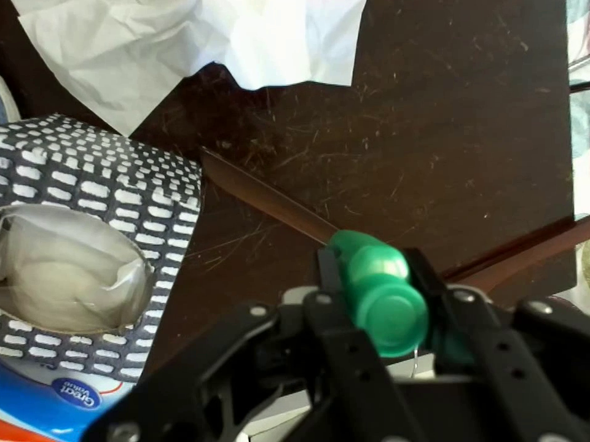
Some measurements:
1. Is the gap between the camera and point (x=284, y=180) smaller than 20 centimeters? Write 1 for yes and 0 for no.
0
